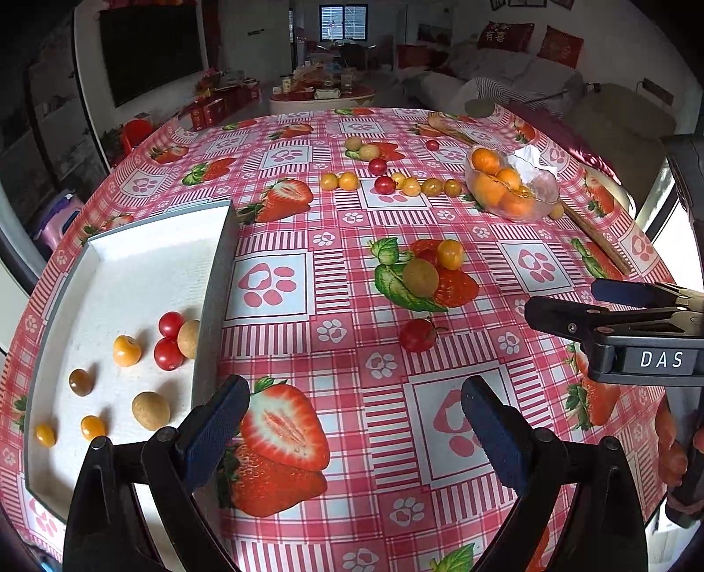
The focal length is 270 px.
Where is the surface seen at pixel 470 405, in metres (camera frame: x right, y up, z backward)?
(0.046, -0.042, -0.096)

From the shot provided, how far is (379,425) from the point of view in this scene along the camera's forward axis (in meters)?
0.146

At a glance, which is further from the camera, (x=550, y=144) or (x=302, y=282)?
(x=550, y=144)

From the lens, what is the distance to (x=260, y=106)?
262.2 centimetres

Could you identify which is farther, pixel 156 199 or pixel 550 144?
pixel 550 144

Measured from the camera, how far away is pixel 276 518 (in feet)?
0.360

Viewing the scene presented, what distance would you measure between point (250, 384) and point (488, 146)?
53.7cm

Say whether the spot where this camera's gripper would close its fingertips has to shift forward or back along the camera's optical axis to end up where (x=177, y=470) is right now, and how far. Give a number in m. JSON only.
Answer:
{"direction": "back", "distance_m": 0.079}

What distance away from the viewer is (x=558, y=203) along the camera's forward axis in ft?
0.864

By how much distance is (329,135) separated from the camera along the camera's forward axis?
397 millimetres

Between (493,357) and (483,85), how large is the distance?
1.633 meters

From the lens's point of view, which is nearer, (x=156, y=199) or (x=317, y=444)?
(x=317, y=444)

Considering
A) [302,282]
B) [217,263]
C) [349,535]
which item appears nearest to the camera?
[349,535]

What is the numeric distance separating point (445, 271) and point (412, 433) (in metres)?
0.132

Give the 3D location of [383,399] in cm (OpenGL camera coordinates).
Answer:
(1.7, -5.9, -15.5)

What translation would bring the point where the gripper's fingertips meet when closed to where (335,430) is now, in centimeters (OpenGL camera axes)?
(-1.1, -4.0, -1.3)

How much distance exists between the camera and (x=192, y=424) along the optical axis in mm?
69

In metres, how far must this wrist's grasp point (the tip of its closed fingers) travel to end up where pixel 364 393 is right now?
0.035

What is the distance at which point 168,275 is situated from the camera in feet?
0.677

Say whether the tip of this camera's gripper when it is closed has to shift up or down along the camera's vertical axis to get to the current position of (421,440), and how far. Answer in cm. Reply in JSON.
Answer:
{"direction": "down", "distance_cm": 4.6}

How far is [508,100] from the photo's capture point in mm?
931

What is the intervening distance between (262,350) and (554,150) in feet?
1.887

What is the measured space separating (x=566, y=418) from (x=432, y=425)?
10.8 centimetres

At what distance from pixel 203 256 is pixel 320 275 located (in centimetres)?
11.5

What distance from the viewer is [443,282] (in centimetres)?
20.9

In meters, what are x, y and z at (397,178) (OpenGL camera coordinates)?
(0.047, 0.136, -0.278)

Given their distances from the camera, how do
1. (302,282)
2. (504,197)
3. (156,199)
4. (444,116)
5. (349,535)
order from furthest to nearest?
(444,116)
(156,199)
(504,197)
(302,282)
(349,535)
